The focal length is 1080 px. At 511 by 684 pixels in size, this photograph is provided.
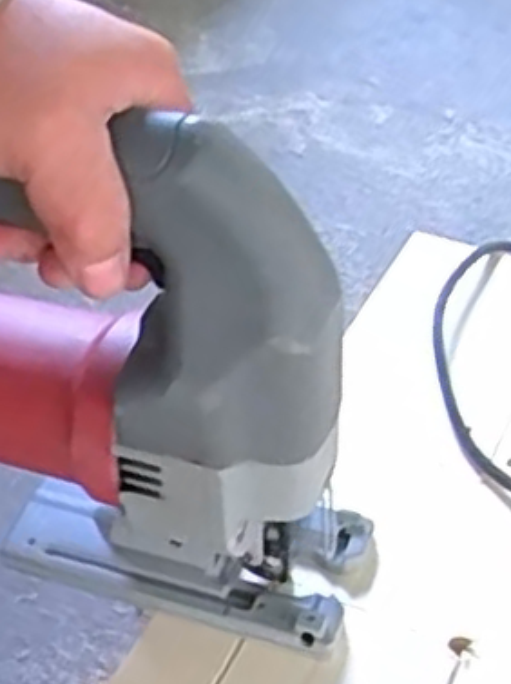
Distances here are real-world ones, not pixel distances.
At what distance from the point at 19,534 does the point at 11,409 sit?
0.277 feet

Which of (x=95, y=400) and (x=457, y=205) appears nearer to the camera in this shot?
(x=95, y=400)

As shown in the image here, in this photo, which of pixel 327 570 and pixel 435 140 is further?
pixel 435 140

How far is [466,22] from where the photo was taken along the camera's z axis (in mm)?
1153

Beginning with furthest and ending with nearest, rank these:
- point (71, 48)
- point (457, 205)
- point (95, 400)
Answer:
point (457, 205), point (95, 400), point (71, 48)

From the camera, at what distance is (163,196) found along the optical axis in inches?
13.60

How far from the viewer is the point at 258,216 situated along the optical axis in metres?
0.35

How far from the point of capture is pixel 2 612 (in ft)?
1.97

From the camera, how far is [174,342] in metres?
0.36

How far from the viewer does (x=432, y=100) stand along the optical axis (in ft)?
3.31

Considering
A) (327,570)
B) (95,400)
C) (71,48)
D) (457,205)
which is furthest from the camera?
(457,205)

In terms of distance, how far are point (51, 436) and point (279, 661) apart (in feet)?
0.43

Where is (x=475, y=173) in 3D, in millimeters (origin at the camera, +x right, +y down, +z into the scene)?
(183, -140, 920)

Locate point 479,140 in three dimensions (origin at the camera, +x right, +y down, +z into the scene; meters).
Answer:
(0.195, -0.175, 0.966)

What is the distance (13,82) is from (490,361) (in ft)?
1.12

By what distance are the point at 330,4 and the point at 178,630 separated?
92.4cm

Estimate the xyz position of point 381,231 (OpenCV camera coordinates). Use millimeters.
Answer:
(99, -87, 867)

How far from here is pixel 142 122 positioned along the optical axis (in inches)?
13.66

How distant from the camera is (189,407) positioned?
369 mm

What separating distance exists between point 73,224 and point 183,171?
0.128ft

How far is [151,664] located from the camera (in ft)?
1.42

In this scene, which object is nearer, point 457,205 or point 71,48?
point 71,48

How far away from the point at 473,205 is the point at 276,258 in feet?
1.87
